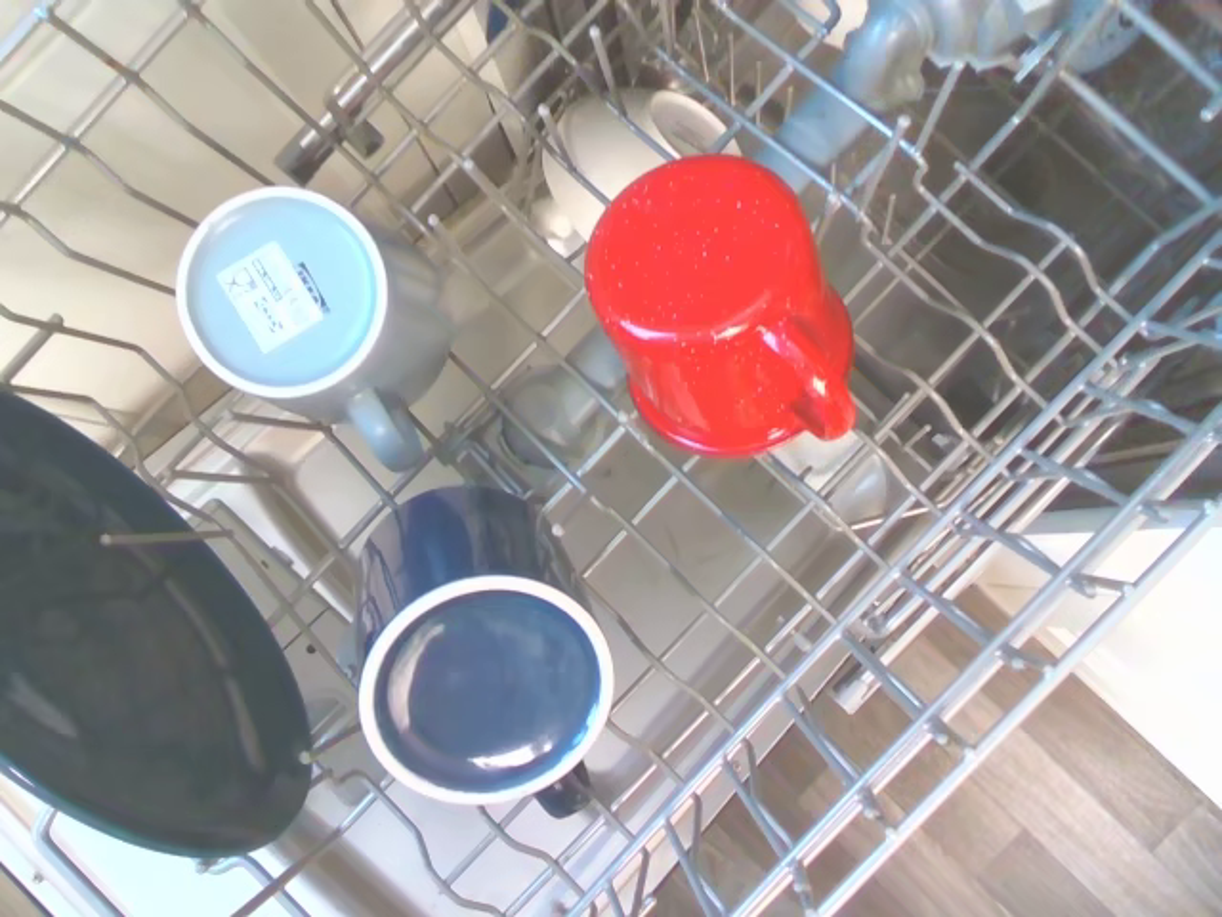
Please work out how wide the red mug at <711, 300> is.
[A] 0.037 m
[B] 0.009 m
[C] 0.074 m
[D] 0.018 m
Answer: [C]
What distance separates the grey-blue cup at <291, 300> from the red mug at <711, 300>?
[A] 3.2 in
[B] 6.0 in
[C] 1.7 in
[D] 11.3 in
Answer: [B]
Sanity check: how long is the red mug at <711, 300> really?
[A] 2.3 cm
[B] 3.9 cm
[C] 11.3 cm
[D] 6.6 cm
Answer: [C]
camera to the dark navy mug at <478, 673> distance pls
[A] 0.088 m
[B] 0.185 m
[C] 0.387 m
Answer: [C]
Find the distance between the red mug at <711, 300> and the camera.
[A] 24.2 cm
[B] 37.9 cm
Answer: [B]
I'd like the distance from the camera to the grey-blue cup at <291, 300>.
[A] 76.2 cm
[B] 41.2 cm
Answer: [B]
